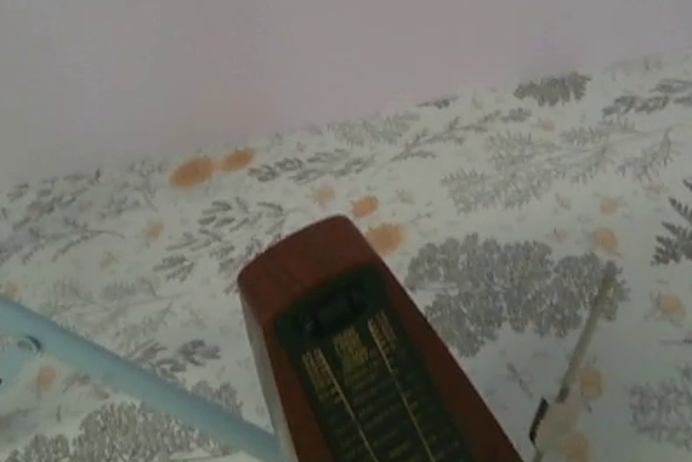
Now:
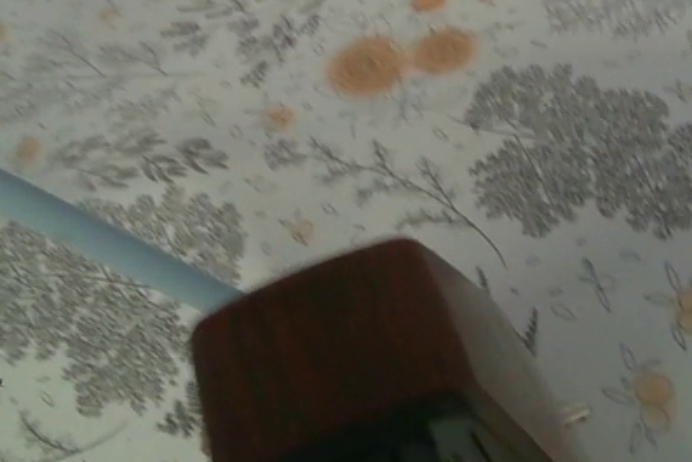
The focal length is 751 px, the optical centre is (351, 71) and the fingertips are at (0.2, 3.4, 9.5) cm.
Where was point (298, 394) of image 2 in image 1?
[299, 279]
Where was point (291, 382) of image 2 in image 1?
[295, 276]
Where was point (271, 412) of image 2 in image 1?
[286, 289]
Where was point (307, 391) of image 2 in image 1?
[303, 276]
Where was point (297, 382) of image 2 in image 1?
[297, 275]
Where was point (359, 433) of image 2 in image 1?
[330, 285]
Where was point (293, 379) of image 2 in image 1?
[295, 275]
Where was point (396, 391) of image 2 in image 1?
[345, 266]
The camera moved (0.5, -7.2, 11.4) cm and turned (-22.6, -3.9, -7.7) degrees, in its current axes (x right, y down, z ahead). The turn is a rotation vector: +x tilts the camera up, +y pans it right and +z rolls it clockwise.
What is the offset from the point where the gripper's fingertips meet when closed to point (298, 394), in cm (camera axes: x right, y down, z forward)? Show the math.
Match in image 1: (299, 279)
Lens distortion: small
Corrected for the turn = (299, 279) rotated by (22.6, 3.9, 7.7) degrees = (345, -27)
Disparity in y = -27 − 394 = -421 px
Pixels from centre = -27 − 71 = -98 px
Depth = (focal length × move down − pixels from centre × move ahead) / disparity = (751 × (-7.2) − (-98) × 11.4) / (-421) = (-5407.2 − (-1117.2)) / (-421) = -4290 / (-421) = 10.2 cm
Right of the camera = (x − centre x) × depth / focal length = (298 − 351) × 10.2 / 751 = -0.7 cm
Down from the camera = (y − centre y) × depth / focal length = (394 − 71) × 10.2 / 751 = 4.4 cm
From the fingertips = (right, down, depth) − fingertips = (-0.7, 4.4, 10.2) − (0.2, 3.4, 9.5) = (-0.9, 1.0, 0.7) cm
If I closed now, would that point be between the fingertips? maybe
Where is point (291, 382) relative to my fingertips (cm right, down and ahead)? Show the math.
Match in image 1: (295, 276)
Lens distortion: small
Corrected for the turn = (295, 276) rotated by (22.6, 3.9, 7.7) degrees = (341, -31)
Disparity in y = -31 − 382 = -413 px
Pixels from centre = -31 − 71 = -102 px
Depth = (focal length × move down − pixels from centre × move ahead) / disparity = (751 × (-7.2) − (-102) × 11.4) / (-413) = (-5407.2 − (-1162.8)) / (-413) = -4244.4 / (-413) = 10.3 cm
Right of the camera = (x − centre x) × depth / focal length = (291 − 351) × 10.3 / 751 = -0.8 cm
Down from the camera = (y − centre y) × depth / focal length = (382 − 71) × 10.3 / 751 = 4.3 cm
From the fingertips = (right, down, depth) − fingertips = (-0.8, 4.3, 10.3) − (0.2, 3.4, 9.5) = (-1.0, 0.9, 0.8) cm
If I closed now, would that point be between the fingertips? maybe
